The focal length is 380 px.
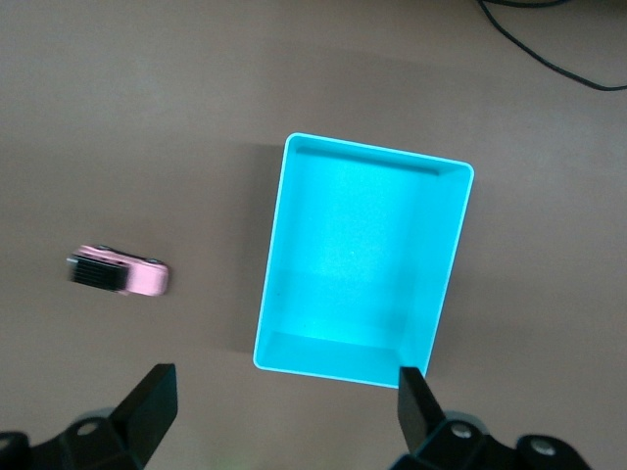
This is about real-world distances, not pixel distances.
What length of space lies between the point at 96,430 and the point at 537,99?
64.9cm

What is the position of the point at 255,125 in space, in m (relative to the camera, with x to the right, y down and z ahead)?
(-0.089, -0.163, 0.556)

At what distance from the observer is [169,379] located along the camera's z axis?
0.473ft

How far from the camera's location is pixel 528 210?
0.583 metres

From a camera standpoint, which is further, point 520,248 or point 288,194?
point 520,248

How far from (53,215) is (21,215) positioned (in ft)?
0.161

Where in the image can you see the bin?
(269, 294)

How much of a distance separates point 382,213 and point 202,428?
0.471m

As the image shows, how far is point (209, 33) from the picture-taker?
21.02 inches

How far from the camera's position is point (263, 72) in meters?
0.544

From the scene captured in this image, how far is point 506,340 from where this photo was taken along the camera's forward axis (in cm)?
61.9

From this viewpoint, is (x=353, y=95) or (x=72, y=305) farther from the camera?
(x=72, y=305)

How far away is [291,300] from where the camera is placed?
600 millimetres

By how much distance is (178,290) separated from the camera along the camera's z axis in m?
0.600

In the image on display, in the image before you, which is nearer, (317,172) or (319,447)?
(317,172)

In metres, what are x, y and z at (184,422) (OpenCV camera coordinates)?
(-0.223, 0.316, 0.639)

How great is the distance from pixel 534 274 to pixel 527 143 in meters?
0.206

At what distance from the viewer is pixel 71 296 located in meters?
0.600

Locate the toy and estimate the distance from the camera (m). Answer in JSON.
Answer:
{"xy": [120, 273], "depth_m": 0.548}
